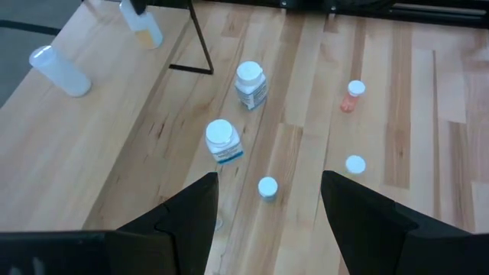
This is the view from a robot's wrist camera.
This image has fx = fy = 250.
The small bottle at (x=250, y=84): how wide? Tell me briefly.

5.1 cm or so.

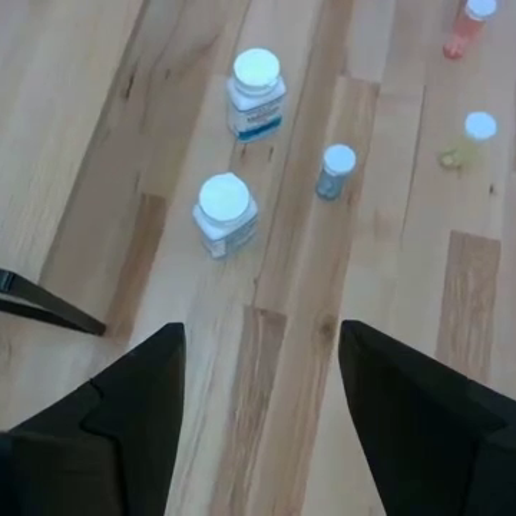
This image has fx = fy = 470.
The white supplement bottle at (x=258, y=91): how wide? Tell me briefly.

5.0 cm or so.

